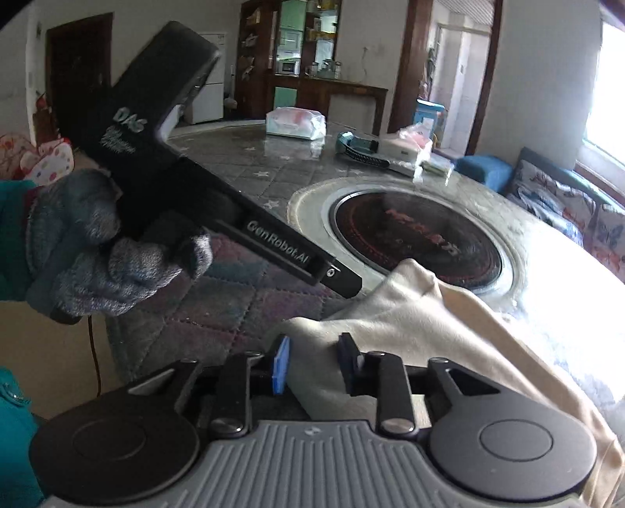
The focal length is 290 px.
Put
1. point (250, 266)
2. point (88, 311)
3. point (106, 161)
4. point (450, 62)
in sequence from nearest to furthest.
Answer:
1. point (106, 161)
2. point (88, 311)
3. point (250, 266)
4. point (450, 62)

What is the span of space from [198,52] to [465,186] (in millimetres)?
571

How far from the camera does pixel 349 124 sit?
251.9 centimetres

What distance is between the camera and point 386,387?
0.238 ft

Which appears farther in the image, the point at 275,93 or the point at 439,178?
the point at 275,93

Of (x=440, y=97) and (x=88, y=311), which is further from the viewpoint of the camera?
(x=440, y=97)

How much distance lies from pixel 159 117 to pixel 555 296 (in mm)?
428

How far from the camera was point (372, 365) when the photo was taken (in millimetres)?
92

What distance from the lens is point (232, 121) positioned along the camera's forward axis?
353.5 cm

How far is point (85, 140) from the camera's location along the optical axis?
9.0cm

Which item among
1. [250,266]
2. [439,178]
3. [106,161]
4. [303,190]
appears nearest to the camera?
[106,161]

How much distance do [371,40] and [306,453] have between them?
9.963 ft

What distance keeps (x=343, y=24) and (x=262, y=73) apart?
1737 millimetres

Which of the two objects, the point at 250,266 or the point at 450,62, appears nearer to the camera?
the point at 250,266

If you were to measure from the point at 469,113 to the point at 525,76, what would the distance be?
8.443 feet

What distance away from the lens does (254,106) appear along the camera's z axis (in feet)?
12.435

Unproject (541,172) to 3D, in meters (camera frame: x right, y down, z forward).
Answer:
(1.469, -0.634, 1.350)

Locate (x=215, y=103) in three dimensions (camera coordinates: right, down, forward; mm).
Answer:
(-1429, -2447, 3545)

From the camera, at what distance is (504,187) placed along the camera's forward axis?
1486mm

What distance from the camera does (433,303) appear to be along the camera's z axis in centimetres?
19.9

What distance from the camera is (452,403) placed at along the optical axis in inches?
2.38

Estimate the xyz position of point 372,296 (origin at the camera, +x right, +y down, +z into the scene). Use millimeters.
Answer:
(42, 18, 205)

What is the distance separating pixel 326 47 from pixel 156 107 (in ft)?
11.712
